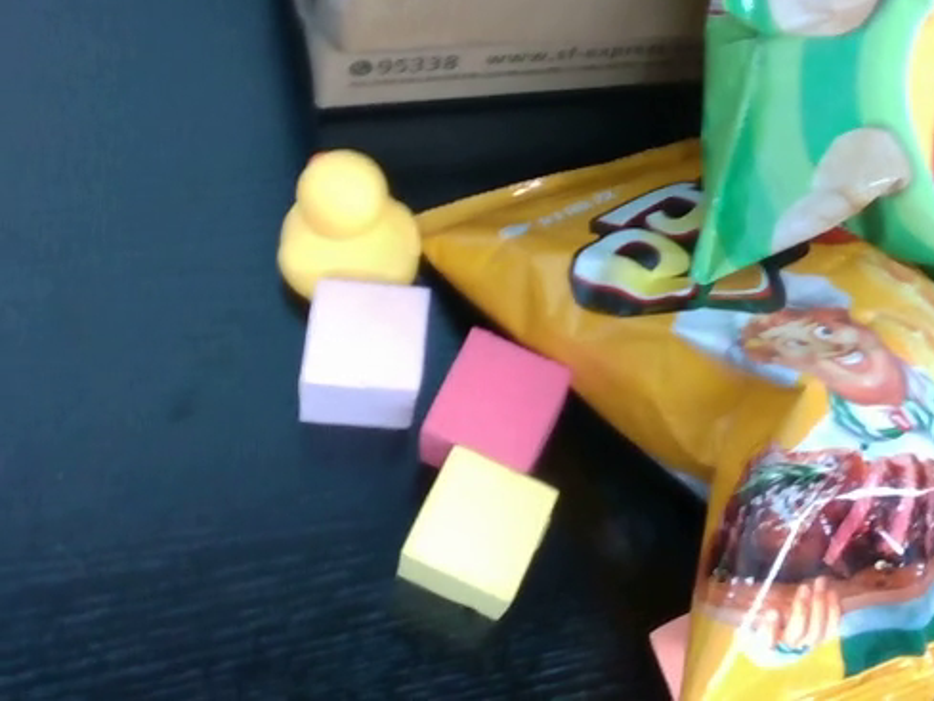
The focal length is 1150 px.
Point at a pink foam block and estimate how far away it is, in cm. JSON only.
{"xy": [499, 403], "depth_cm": 36.4}
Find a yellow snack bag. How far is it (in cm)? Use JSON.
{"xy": [847, 396], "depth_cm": 30.4}
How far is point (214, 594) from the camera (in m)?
0.353
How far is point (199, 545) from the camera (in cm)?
36.0
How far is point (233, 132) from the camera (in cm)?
43.7
